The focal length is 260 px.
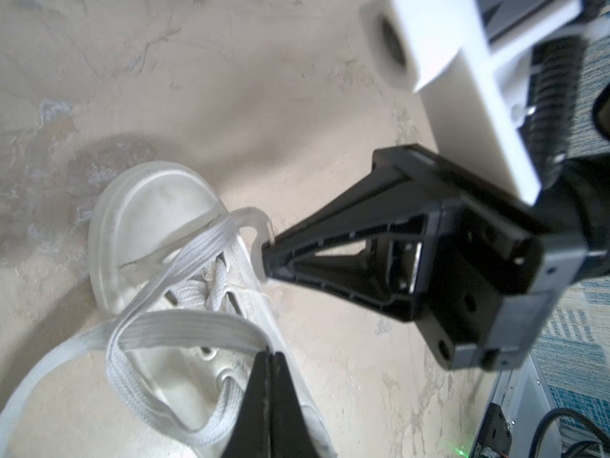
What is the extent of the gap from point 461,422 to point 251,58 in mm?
537

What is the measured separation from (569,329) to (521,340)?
637mm

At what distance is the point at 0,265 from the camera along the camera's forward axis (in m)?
0.13

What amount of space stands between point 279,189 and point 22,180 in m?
0.19

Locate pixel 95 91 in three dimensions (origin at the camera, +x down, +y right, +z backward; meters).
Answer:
(-0.094, -0.153, -0.165)

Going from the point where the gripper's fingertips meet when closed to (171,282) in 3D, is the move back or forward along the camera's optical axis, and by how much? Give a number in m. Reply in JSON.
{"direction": "forward", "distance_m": 0.041}

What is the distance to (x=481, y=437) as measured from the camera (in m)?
0.44

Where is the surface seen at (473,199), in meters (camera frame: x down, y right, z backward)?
(-0.011, 0.066, -0.112)

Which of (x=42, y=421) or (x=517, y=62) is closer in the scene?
(x=517, y=62)

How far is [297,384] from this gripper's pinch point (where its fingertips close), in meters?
0.07

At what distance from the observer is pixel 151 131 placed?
0.19m

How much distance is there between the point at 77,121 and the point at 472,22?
22.1cm

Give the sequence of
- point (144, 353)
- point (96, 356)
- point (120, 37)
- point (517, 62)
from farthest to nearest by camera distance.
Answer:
1. point (120, 37)
2. point (96, 356)
3. point (144, 353)
4. point (517, 62)

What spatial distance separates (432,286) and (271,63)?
25.8 cm

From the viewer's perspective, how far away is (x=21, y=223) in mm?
134

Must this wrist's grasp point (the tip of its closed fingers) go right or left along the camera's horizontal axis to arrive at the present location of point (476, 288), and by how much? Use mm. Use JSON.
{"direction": "right", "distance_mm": 77}

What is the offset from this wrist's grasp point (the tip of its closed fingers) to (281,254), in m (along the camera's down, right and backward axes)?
(-0.036, 0.001, -0.034)

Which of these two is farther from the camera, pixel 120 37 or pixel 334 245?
pixel 120 37

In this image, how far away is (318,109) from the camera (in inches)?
12.11

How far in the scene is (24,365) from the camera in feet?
0.43

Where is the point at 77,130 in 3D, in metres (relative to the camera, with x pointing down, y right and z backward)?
(-0.064, -0.158, -0.156)

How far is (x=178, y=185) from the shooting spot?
0.15 m

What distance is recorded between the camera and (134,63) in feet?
0.60

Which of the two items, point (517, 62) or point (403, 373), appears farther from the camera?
point (403, 373)

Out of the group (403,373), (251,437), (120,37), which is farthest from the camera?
(403,373)

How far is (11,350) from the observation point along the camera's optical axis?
127mm

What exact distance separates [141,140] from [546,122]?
227mm
